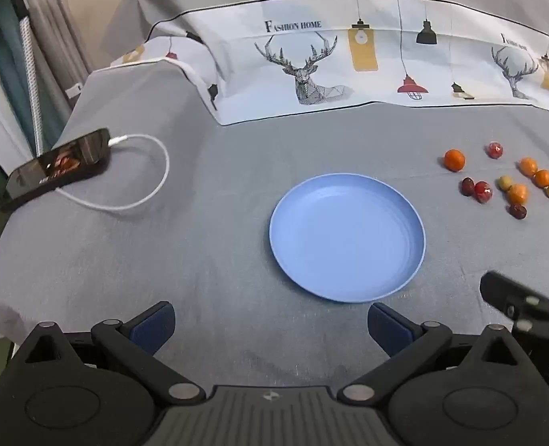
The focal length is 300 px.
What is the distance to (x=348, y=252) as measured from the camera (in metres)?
0.360

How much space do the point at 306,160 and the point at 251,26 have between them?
0.350m

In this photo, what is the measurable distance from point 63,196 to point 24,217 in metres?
0.057

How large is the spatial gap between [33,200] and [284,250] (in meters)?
0.309

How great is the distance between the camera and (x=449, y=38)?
523 mm

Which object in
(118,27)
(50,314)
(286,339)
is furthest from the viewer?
(118,27)

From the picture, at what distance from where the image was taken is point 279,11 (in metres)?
0.534

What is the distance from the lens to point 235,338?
305mm

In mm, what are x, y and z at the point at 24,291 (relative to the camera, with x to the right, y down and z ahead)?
(-223, 59, 190)

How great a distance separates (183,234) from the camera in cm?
35.2

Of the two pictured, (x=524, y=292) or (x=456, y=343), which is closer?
(x=456, y=343)

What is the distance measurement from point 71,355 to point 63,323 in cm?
18.0

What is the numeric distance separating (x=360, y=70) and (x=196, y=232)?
0.520 m

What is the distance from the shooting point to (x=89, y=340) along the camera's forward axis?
3.17 inches

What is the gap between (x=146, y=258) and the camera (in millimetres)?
285

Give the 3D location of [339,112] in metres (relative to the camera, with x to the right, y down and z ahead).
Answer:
(0.129, -0.221, 0.553)

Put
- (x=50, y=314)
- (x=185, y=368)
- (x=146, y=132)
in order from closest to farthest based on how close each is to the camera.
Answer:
(x=50, y=314) → (x=185, y=368) → (x=146, y=132)

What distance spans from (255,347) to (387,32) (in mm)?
683

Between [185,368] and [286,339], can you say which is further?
[286,339]

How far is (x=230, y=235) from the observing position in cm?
38.7

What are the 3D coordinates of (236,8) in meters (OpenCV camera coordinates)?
(-0.082, -0.468, 0.520)

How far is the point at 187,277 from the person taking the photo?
0.314 metres
